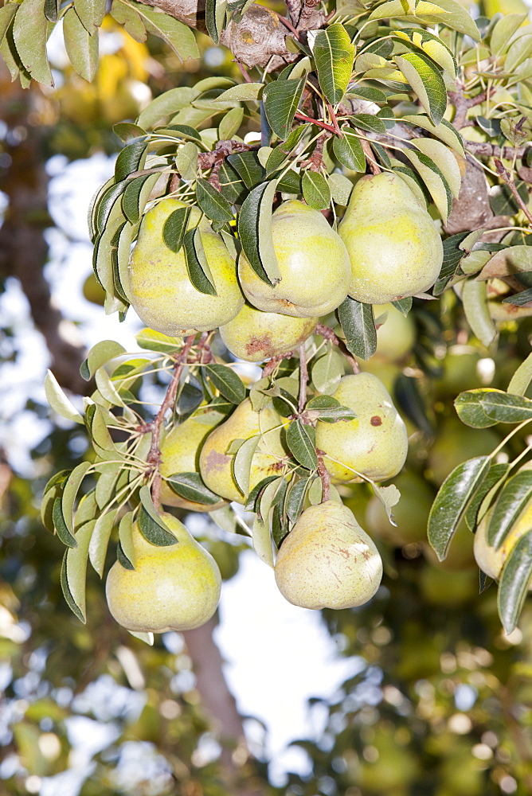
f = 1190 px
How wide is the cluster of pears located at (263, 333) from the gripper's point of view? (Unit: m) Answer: 0.205 m
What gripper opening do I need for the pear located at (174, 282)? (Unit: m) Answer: 0.073 m
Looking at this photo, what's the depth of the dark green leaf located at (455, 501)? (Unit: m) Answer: 0.823 m
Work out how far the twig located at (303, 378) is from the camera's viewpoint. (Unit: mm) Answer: 879 mm
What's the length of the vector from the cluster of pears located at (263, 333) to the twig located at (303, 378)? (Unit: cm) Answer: 5.3 cm
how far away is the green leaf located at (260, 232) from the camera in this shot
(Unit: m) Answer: 0.759 m
